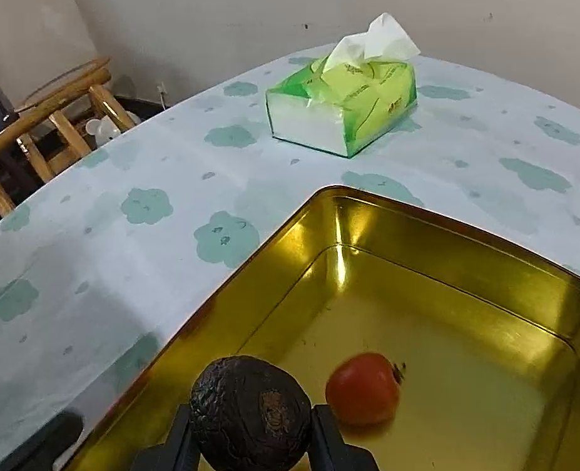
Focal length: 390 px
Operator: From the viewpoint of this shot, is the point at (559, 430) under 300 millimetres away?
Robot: Yes
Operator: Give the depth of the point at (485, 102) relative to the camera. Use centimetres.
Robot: Approximately 40.4 centimetres
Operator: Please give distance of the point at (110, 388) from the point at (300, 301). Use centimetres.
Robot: Approximately 12.4 centimetres
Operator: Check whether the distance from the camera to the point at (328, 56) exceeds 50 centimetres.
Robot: No
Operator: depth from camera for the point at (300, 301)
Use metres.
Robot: Approximately 0.221 metres
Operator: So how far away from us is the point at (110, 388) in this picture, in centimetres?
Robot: Approximately 19.5 centimetres
